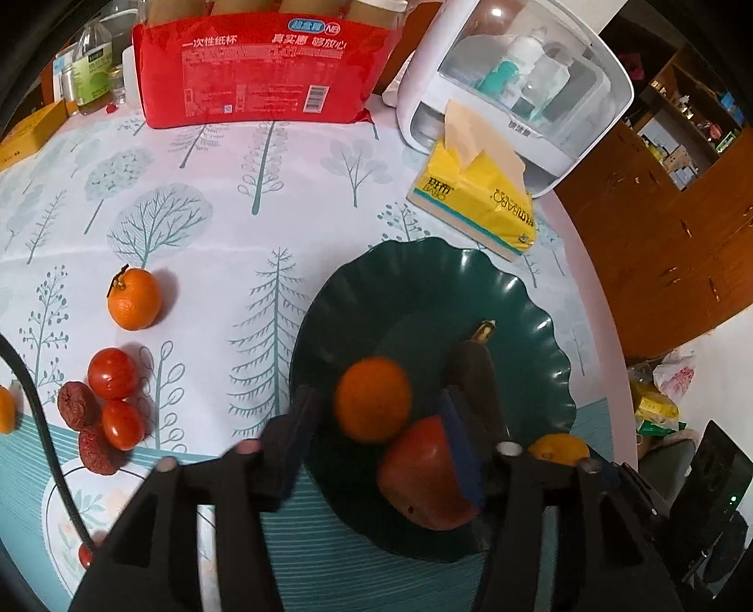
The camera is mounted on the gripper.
Which is more close to camera, the orange seen at (x=372, y=394) or the dark green scalloped plate? -> The orange.
How wide does the hand have to open to take the orange seen at (x=372, y=394)? Measure in mm. -> Approx. 40mm.
How far away does the white appliance seen at (x=579, y=117) sit from the point where this was shot? Measure in mm. -> Approx. 235mm.
distance from the white appliance seen at (x=579, y=117) to the orange seen at (x=372, y=394)? Measure in mm. -> Approx. 413mm.
